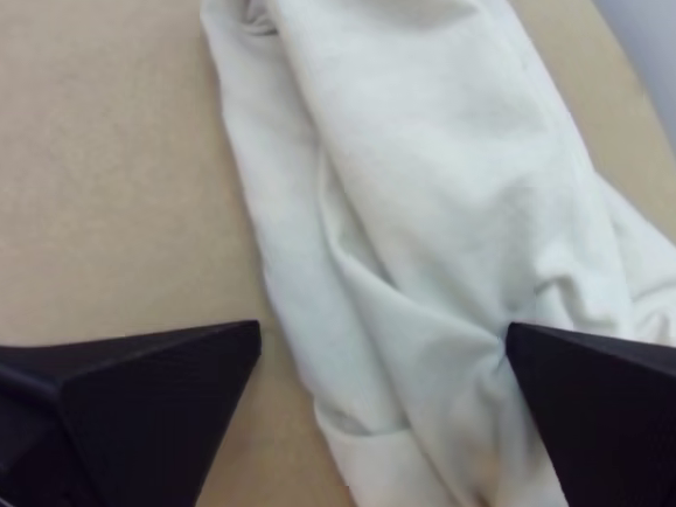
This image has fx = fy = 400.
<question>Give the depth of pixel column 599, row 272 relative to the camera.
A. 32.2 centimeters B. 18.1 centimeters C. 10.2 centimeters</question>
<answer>C.</answer>
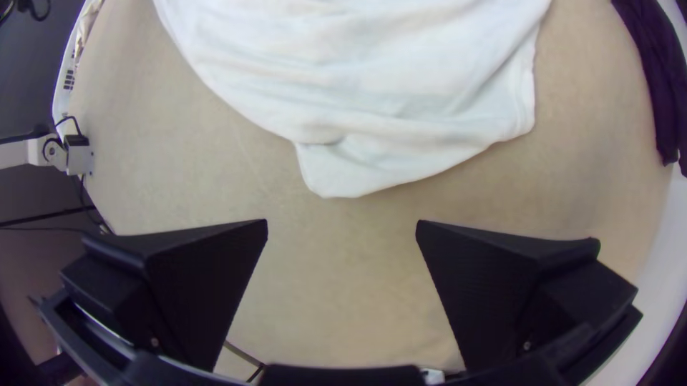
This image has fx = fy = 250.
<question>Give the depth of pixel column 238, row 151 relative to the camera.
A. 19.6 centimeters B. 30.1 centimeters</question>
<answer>A.</answer>
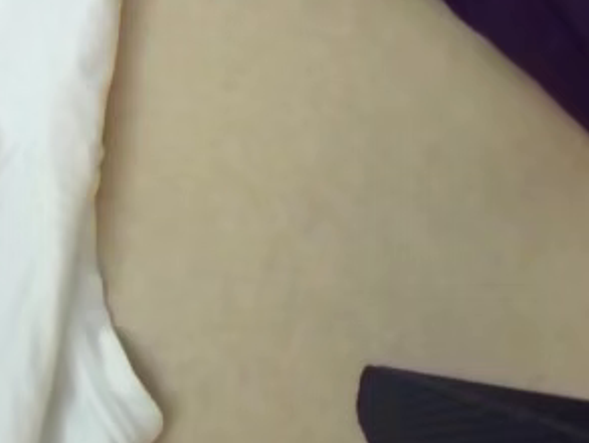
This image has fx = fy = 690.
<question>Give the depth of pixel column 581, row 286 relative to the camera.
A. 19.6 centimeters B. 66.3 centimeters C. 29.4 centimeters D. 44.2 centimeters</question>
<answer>C.</answer>
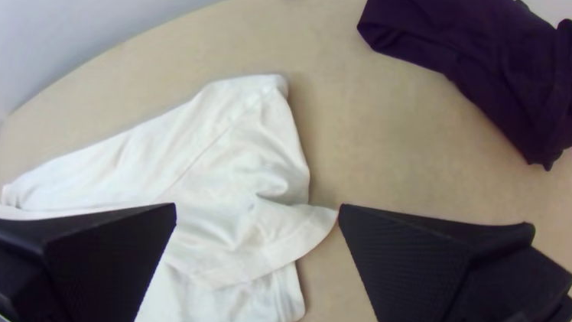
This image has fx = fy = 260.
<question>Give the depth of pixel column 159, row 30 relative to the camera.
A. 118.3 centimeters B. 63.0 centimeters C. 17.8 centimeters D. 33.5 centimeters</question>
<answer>D.</answer>
